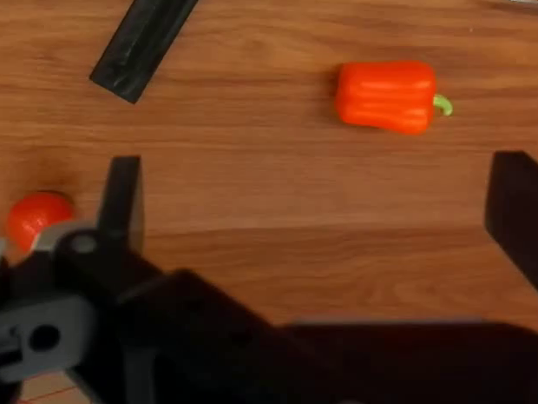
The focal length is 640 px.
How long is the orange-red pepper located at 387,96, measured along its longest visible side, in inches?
close to 2.5 in
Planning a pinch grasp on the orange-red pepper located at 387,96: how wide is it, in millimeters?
44 mm or so.
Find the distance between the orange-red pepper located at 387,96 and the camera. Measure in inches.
The orange-red pepper located at 387,96 sits about 15.4 in away.
